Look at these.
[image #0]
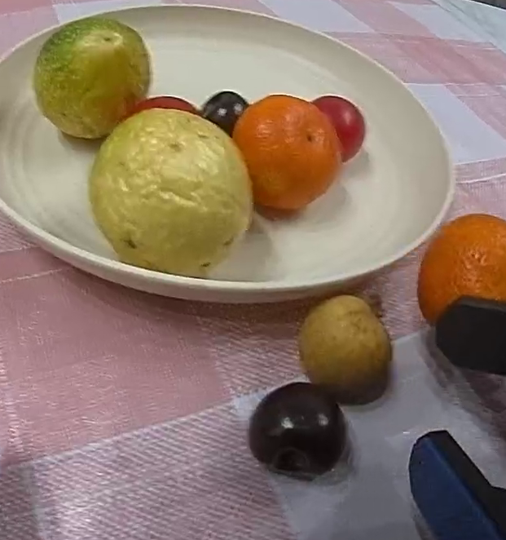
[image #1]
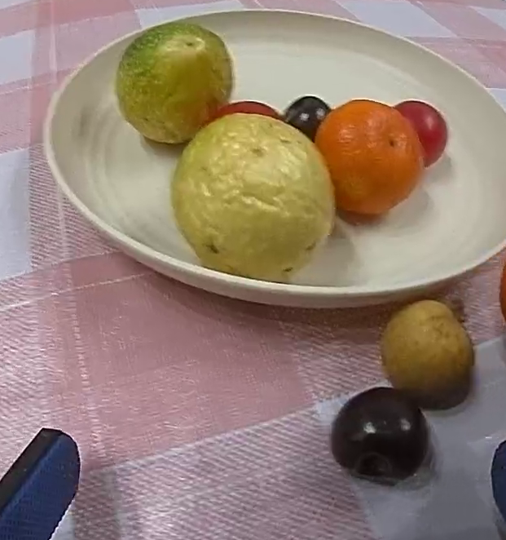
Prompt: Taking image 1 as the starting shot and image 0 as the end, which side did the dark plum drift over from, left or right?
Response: right

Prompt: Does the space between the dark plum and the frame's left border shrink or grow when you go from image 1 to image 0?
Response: shrink

